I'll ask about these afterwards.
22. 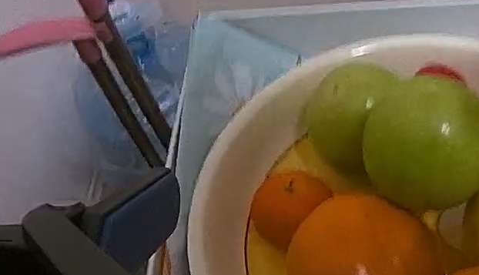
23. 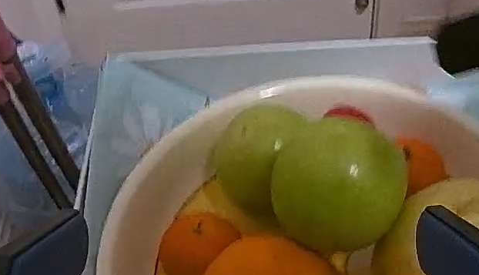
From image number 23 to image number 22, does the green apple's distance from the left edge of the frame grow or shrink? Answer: grow
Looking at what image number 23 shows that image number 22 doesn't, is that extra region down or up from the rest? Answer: up
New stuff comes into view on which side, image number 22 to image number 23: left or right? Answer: right
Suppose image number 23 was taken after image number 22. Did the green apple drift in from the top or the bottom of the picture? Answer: the top
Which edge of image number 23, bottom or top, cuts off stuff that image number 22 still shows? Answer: bottom
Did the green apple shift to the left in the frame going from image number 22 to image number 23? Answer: yes
